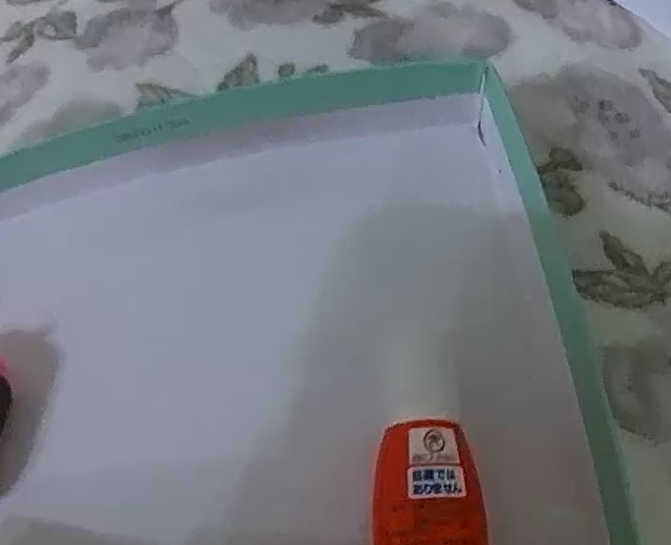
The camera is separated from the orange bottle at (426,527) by 13 centimeters.
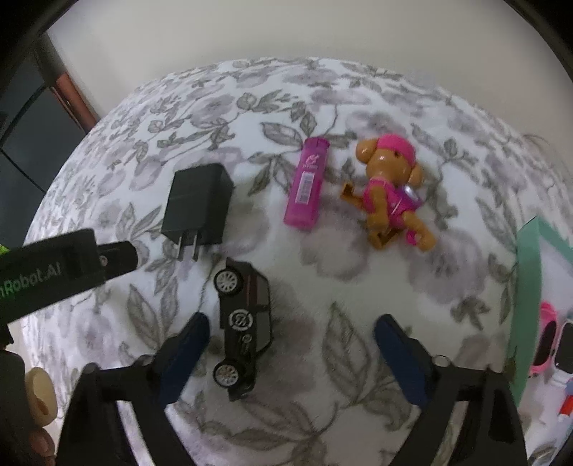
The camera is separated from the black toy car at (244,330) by 9 centimeters.
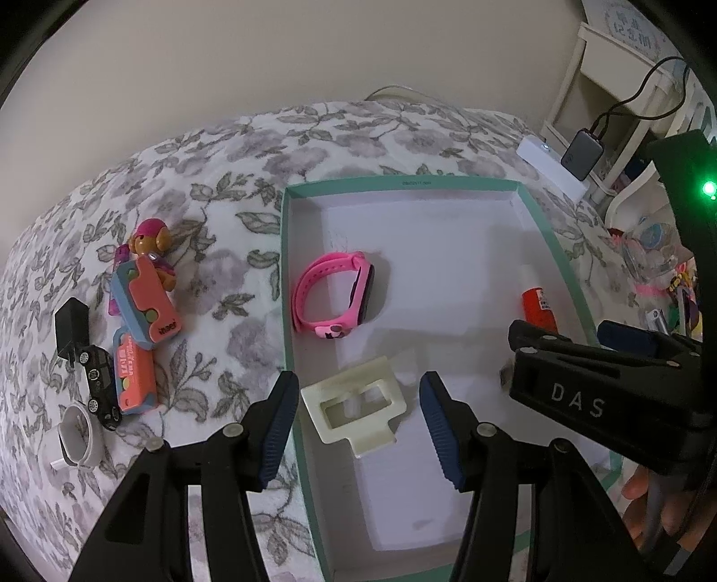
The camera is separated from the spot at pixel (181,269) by 21 centimeters.
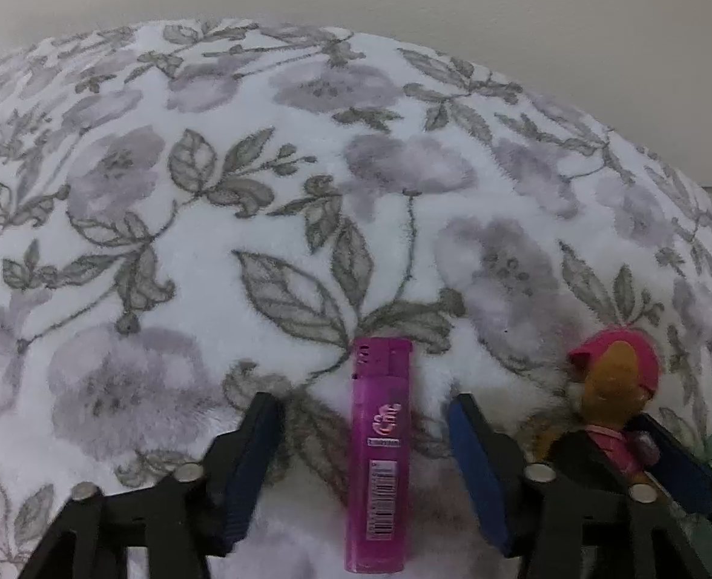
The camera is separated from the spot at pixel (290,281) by 14 centimeters.
